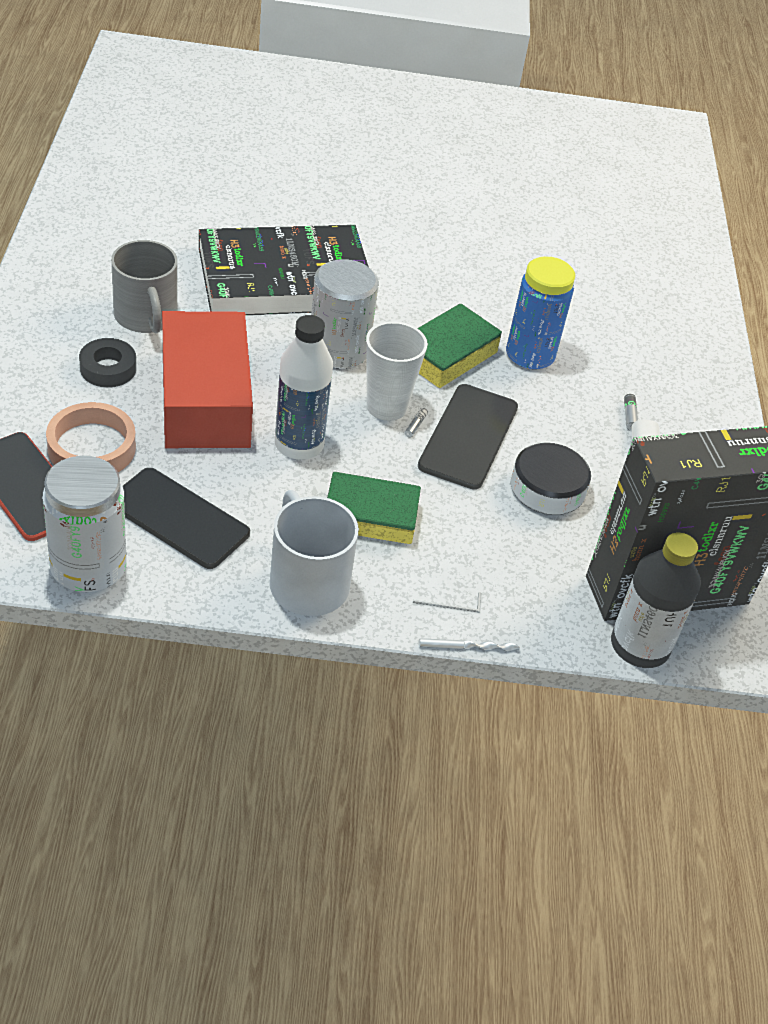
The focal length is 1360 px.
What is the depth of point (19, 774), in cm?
207.7
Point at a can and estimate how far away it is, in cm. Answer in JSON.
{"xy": [550, 478], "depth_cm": 147.3}
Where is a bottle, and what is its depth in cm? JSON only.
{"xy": [657, 603], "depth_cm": 128.4}
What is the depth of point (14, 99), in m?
3.332
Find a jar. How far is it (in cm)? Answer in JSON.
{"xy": [540, 312], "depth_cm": 157.6}
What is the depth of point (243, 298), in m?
1.637
